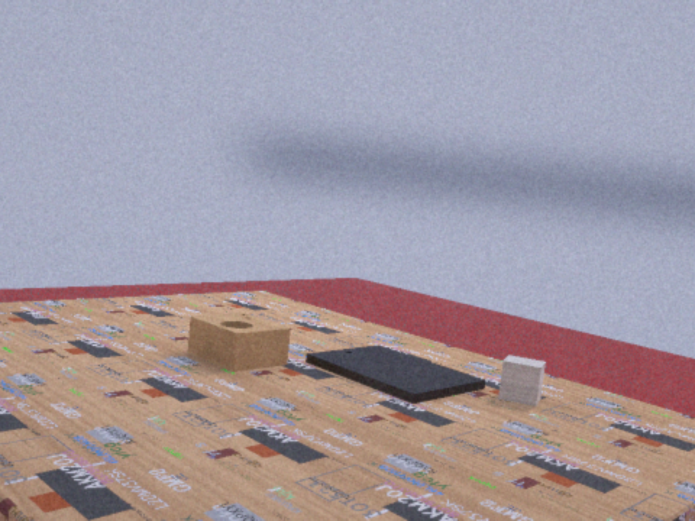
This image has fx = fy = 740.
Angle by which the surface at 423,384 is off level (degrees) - 1 degree
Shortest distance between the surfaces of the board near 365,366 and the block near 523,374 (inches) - 0.8 in
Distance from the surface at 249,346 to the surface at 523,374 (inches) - 11.5 in
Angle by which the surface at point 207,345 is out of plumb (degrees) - 0 degrees
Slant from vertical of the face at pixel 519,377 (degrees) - 0 degrees
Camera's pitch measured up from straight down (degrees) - 84 degrees
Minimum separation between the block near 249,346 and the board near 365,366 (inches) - 1.0 in
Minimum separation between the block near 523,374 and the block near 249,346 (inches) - 9.3 in
